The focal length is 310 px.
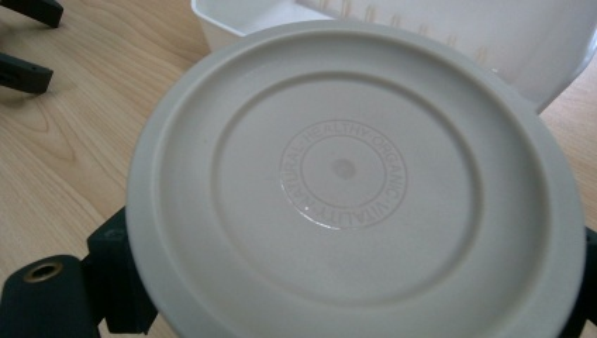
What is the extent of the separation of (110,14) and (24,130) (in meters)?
0.151

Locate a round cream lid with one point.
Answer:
[345, 185]

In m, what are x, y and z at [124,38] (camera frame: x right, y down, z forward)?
(-0.160, -0.120, 0.281)

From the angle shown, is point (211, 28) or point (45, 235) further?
point (211, 28)

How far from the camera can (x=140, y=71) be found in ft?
0.836

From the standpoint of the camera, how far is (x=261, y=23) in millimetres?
284

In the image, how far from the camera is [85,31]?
0.287m

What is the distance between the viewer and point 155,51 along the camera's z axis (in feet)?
0.885

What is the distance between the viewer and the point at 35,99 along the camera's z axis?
0.237 m

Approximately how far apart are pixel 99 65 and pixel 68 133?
0.076 m

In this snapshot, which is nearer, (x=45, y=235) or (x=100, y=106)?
(x=45, y=235)

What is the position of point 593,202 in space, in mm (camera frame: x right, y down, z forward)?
(179, 20, 184)

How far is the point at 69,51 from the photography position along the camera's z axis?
0.889 feet

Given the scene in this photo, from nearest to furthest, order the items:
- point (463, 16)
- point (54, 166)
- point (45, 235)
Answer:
point (45, 235) < point (54, 166) < point (463, 16)

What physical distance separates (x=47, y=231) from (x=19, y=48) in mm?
202

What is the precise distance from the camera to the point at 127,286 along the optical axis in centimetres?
6.2

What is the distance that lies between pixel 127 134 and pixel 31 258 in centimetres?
9.3

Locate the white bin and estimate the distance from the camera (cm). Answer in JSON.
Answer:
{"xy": [494, 34], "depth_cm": 22.4}

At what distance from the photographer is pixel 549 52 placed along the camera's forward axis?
7.84 inches
